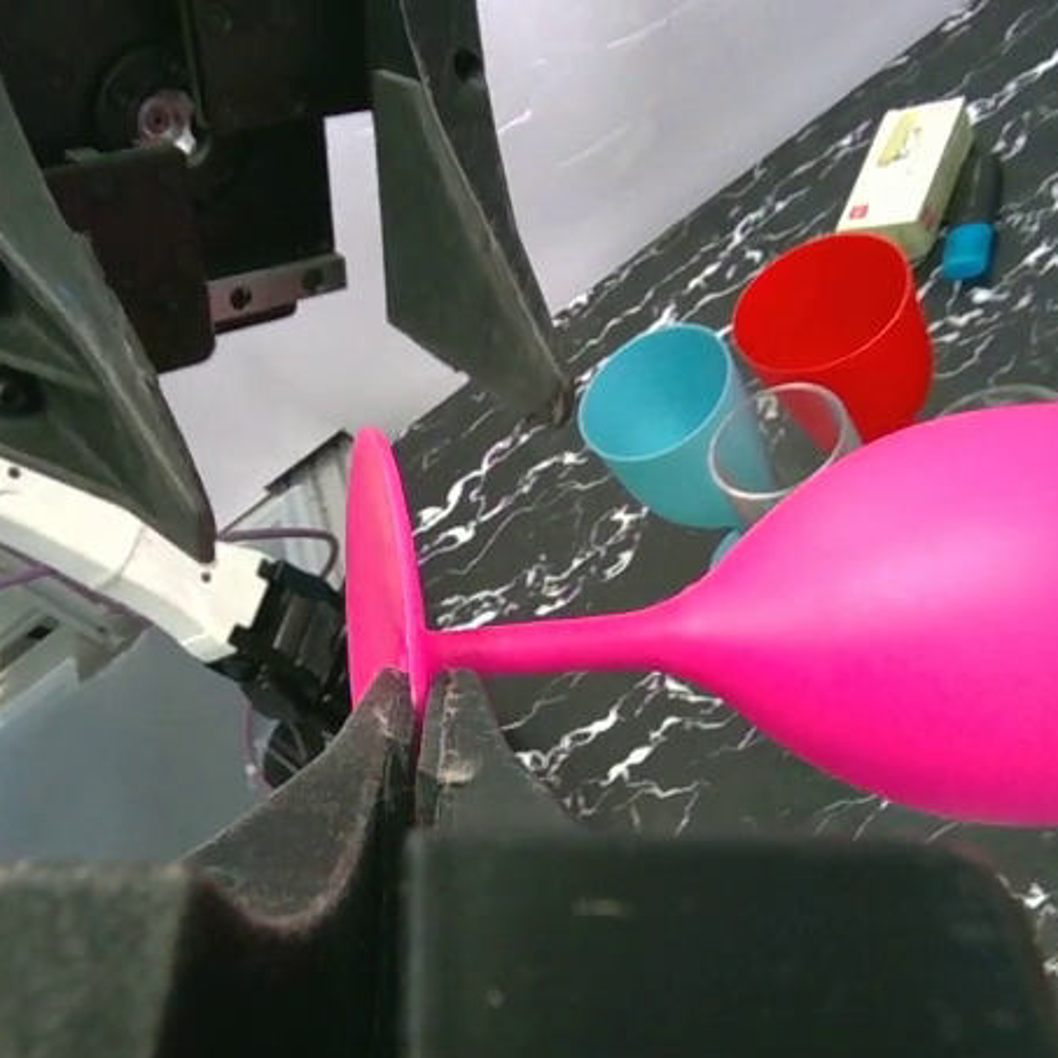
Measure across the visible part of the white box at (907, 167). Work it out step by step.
True size ≈ 6.1 cm
Opposite edges: (870, 152), (953, 185)
Apparent size = √((953 − 870)² + (185 − 152)²) = 89 px
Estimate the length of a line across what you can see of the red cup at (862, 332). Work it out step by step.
True size ≈ 9.6 cm
Opposite edges: (759, 273), (934, 373)
Apparent size = √((934 − 759)² + (373 − 273)²) = 202 px
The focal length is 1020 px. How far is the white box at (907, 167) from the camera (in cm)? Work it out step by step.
Depth = focal length × true size ÷ apparent size = 1020 × 6.1 ÷ 89 = 69.9 cm
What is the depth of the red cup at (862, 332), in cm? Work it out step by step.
Depth = focal length × true size ÷ apparent size = 1020 × 9.6 ÷ 202 = 48.5 cm
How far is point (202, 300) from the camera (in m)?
0.237
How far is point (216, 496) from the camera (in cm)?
94.7
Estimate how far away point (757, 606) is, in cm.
17.0
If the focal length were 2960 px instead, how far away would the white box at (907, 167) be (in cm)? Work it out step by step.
Depth = focal length × true size ÷ apparent size = 2960 × 6.1 ÷ 89 = 202.9 cm
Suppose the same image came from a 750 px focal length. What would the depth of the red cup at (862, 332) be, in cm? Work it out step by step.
Depth = focal length × true size ÷ apparent size = 750 × 9.6 ÷ 202 = 35.6 cm
